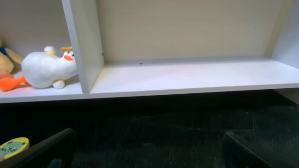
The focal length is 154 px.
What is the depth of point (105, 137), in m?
0.32
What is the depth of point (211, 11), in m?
0.44
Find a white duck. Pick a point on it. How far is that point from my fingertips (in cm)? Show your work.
Where the fingertips would meet: pixel (149, 132), depth ≈ 9.9 cm
White duck: pixel (47, 69), depth ≈ 30.1 cm
Forward = object depth − fingertip depth = 30.1 − 9.9 = 20.2 cm
Right of the fingertips ≈ -20.2 cm
Down from the fingertips ≈ -6.3 cm
Straight-line distance = √(forward² + right² + down²) = √(20.2² + (-20.2)² + (-6.3)²) = 29.3 cm
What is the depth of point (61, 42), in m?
0.43
